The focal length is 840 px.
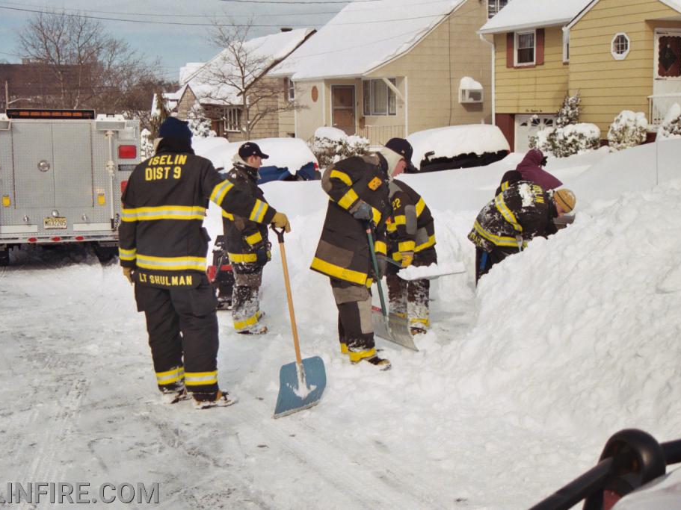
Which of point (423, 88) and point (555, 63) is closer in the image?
point (555, 63)

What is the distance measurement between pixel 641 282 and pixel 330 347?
2.82 meters

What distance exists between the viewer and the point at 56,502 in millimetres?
4564

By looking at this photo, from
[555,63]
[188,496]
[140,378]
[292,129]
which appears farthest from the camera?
[292,129]

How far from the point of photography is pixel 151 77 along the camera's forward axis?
52424 mm

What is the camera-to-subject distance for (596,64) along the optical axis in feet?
76.8

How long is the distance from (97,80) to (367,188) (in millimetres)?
39008

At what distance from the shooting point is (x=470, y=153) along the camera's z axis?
76.6ft

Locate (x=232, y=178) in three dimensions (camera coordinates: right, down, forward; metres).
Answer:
(-1.10, -0.77, 8.50)

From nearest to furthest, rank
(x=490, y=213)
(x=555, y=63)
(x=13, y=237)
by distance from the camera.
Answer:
(x=490, y=213)
(x=13, y=237)
(x=555, y=63)

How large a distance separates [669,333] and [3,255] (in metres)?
10.2

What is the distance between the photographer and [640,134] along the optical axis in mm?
21013

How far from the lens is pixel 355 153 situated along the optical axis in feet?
86.6

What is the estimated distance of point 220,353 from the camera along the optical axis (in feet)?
25.0

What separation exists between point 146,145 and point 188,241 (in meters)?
31.7

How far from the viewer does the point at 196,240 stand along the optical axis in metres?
6.07

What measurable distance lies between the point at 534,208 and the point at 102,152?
22.4 feet

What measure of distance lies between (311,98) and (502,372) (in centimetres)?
3131

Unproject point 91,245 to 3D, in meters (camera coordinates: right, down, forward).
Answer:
(-4.08, -0.16, 13.73)

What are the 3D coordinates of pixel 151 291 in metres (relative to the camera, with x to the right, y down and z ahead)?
(-1.38, 0.27, 6.12)

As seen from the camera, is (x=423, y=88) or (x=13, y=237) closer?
(x=13, y=237)

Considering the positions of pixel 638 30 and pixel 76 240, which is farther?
pixel 638 30

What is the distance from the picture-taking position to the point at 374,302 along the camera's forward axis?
940cm
